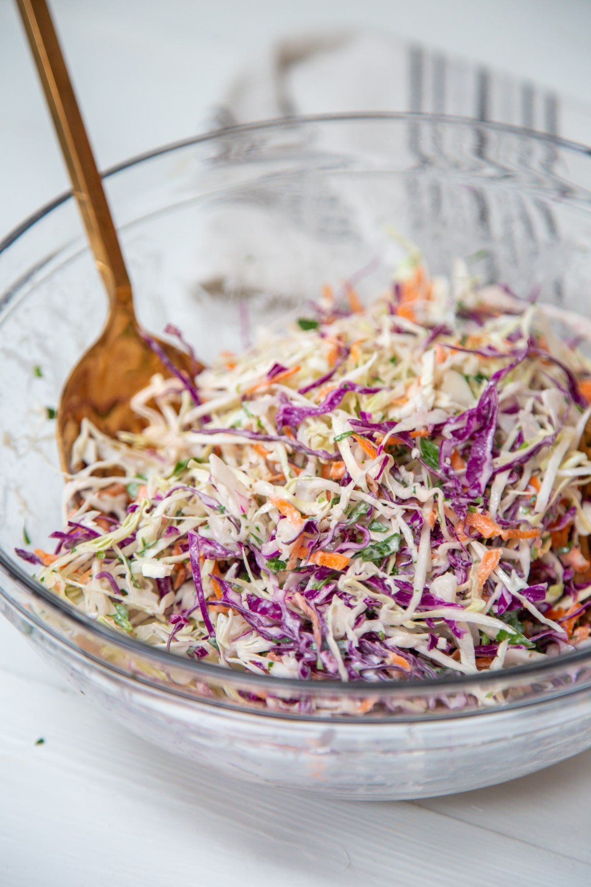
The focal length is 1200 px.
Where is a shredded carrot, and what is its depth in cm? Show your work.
Location: (495, 528)
Endpoints: (465, 520), (535, 537)
Apparent span = √((535 − 465)² + (537 − 520)²) = 72 px
Real span ≈ 2.9 cm
Distance from the camera = focal length × real span ÷ apparent span = 1200 × 2.9 ÷ 72 = 48.3 cm
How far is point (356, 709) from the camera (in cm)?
41.1
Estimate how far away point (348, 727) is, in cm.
40.4
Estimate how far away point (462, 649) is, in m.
0.463
